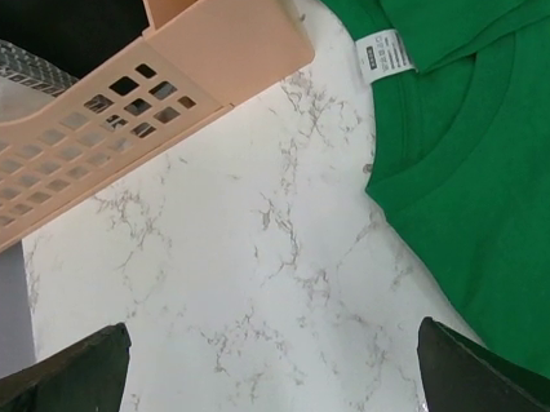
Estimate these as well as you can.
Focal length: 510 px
Which way should I jog the tool to line it up with the green cloth @ (529, 165), left or right? Return JSON.
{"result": "right"}
How far should the end effector advance along its axis to be level with the green cloth @ (529, 165) in inches? Return JSON.
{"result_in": 5.0}
